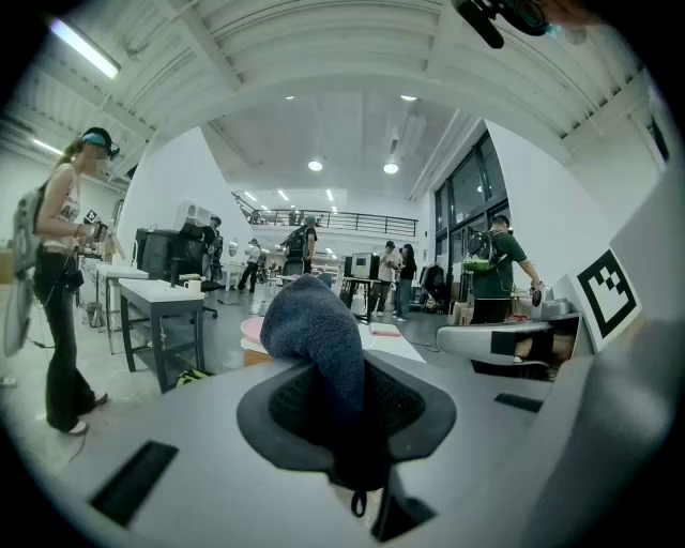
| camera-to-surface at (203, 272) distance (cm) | 195 |
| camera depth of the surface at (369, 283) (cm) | 291 |
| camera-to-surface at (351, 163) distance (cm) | 509 |
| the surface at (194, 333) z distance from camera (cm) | 90 |
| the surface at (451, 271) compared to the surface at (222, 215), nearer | surface at (222, 215) |
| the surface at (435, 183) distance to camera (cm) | 486 |
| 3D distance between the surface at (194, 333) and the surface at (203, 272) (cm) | 146 |
